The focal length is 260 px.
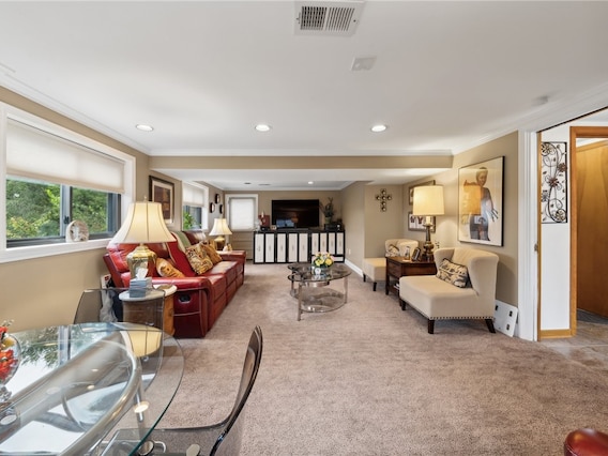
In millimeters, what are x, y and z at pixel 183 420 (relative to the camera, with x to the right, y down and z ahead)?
(-715, 1143, 1563)

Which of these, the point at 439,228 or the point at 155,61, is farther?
the point at 439,228

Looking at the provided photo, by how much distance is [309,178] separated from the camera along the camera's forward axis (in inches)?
184

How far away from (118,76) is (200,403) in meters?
2.25

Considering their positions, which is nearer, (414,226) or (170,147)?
(170,147)

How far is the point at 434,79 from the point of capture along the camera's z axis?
179 cm

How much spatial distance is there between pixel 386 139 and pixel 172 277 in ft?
9.75

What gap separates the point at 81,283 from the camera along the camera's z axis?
257cm

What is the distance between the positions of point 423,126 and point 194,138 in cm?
263

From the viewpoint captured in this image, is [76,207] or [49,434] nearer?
[49,434]

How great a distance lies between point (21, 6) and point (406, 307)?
13.4 ft

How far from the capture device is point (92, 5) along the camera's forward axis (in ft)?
3.93

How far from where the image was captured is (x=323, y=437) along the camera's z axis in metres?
1.44

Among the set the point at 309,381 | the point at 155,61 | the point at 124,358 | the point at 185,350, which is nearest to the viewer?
the point at 124,358

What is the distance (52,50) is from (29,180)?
119 cm

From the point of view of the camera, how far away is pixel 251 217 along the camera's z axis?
7.53 metres

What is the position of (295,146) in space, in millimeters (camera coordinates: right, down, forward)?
(-103, -1097, 3484)

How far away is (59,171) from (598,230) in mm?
5852

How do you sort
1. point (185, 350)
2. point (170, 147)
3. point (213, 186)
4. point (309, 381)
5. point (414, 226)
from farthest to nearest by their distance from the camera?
point (213, 186)
point (414, 226)
point (170, 147)
point (185, 350)
point (309, 381)

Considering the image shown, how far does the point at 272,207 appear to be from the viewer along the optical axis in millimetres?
7407

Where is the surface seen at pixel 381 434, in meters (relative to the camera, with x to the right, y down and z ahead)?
(0.44, 1.15, 1.45)

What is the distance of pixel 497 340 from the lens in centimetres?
255

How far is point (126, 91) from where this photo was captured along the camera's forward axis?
201 centimetres
